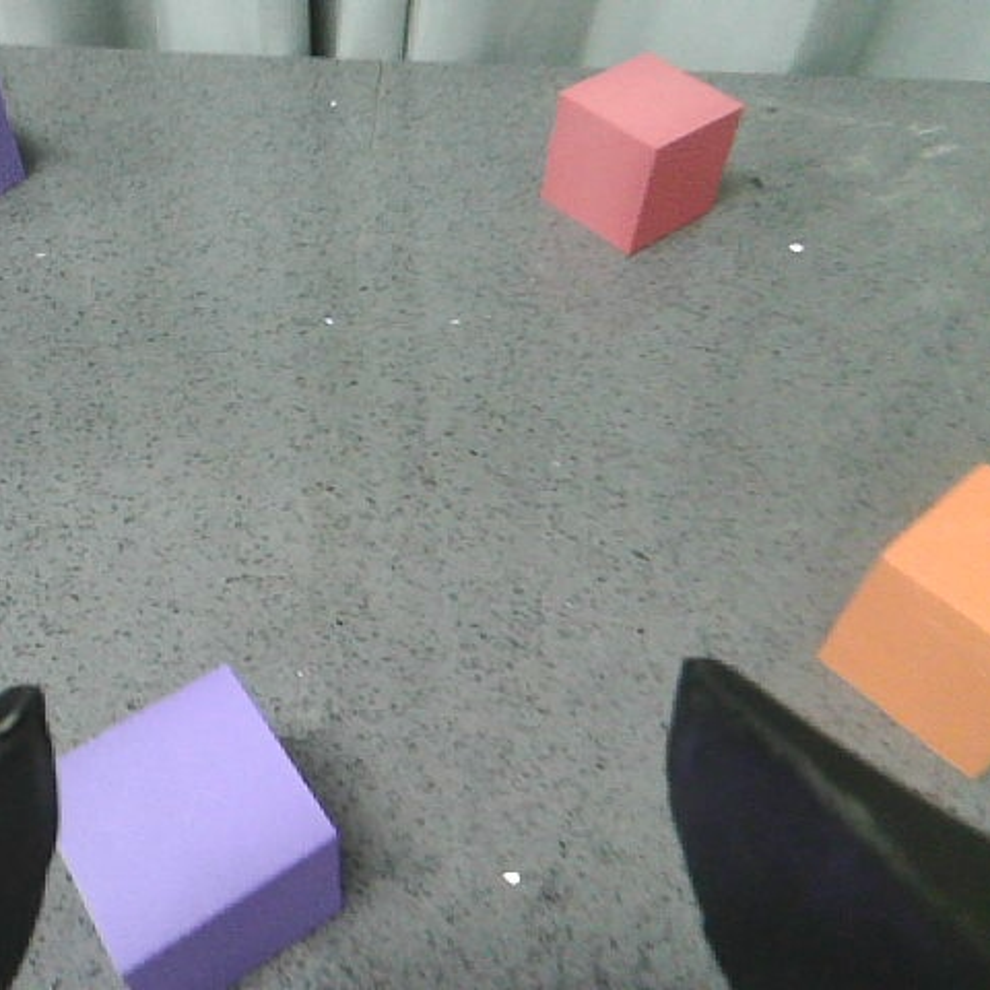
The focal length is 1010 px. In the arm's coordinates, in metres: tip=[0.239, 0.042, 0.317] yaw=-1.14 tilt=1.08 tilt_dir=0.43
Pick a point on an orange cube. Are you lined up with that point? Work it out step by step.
Orange cube: at (935, 621)
Where the gripper would land, going straight down: below the picture
Offset right in the picture: about 0.166 m
Offset up in the picture: about 0.114 m
Picture right, in the arm's axes = (cos(yaw), sin(yaw)) = (cos(-1.14), sin(-1.14)) = (0.418, -0.909)
Picture up, in the arm's axes = (-sin(yaw), cos(yaw)) = (0.909, 0.418)
Move = offset right * picture right + offset up * picture up = 0.166 * (0.418, -0.909) + 0.114 * (0.909, 0.418) = (0.173, -0.103) m
Target = tip + move = (0.239, 0.042) + (0.173, -0.103) = (0.412, -0.061) m
Distance to move = sqrt(0.173^2 + (-0.103)^2) = 0.201 m
Lined up (within 0.02 m)? 0.201 >= 0.02, so no
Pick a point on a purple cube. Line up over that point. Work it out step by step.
Purple cube: at (196, 834)
Where the gripper would land, going straight down: below the picture
Offset right in the picture: about -0.048 m
Offset up in the picture: about 0.049 m
Picture right, in the arm's axes = (cos(yaw), sin(yaw)) = (cos(-1.14), sin(-1.14)) = (0.418, -0.909)
Picture up, in the arm's axes = (-sin(yaw), cos(yaw)) = (0.909, 0.418)
Move = offset right * picture right + offset up * picture up = -0.048 * (0.418, -0.909) + 0.049 * (0.909, 0.418) = (0.024, 0.064) m
Target = tip + move = (0.239, 0.042) + (0.024, 0.064) = (0.263, 0.106) m
Distance to move = sqrt(0.024^2 + 0.064^2) = 0.068 m
Already lined up (within 0.02 m)? 0.068 >= 0.02, so no
